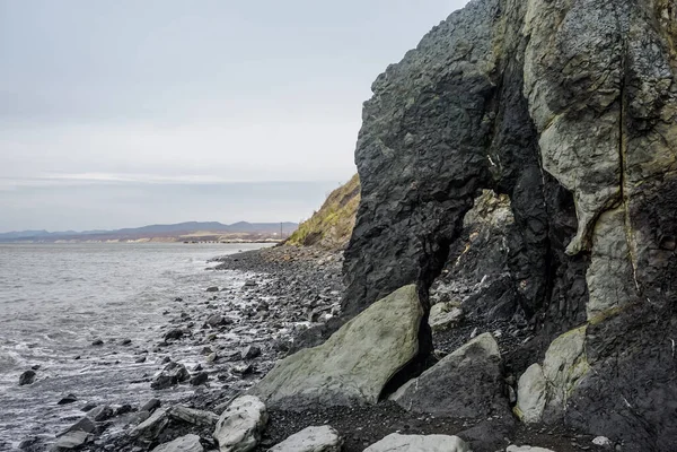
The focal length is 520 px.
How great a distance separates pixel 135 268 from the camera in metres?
63.4

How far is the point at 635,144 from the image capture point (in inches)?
266

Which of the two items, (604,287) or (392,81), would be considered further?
(392,81)

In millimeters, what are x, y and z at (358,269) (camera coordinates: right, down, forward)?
(404, 889, 10562)

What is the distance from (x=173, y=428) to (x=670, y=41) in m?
9.02

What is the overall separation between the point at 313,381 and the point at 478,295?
765 centimetres

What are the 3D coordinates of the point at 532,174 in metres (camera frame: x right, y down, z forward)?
(3.51, -0.93, 9.37)

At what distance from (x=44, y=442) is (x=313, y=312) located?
11.4m

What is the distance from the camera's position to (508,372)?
8383 millimetres

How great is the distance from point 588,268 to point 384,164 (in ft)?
15.2

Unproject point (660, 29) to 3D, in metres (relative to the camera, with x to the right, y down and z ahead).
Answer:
(4.15, -2.52, 6.66)

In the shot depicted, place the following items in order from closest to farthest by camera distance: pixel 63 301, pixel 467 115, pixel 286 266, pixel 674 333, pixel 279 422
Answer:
1. pixel 674 333
2. pixel 279 422
3. pixel 467 115
4. pixel 63 301
5. pixel 286 266

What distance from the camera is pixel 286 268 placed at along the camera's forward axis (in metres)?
47.2

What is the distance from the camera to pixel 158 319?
73.6ft

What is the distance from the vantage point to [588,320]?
23.6 ft

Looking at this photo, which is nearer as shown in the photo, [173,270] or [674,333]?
[674,333]

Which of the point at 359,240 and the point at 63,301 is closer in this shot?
the point at 359,240

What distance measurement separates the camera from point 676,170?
254 inches

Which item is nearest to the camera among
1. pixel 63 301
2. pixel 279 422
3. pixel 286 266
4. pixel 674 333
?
pixel 674 333

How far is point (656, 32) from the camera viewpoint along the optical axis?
664cm

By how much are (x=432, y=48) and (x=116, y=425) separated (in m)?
9.46

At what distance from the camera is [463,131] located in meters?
10.0

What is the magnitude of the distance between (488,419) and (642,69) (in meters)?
5.07
